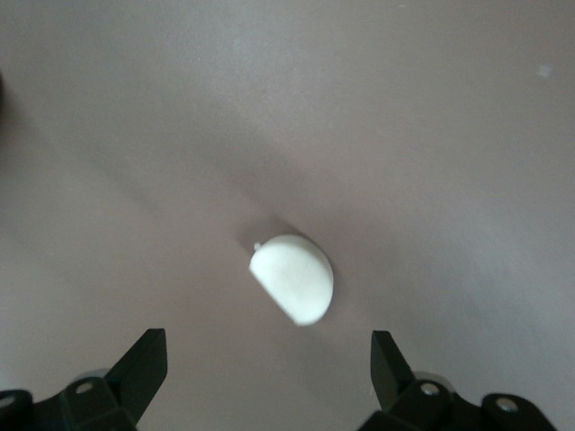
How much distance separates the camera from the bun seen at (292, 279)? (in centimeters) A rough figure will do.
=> 24
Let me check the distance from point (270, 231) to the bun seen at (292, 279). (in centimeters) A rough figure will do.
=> 4
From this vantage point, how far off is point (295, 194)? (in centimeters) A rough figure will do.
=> 25
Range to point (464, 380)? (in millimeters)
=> 265
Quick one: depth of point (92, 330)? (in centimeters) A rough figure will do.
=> 30
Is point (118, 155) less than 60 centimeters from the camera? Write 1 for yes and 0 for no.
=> 1
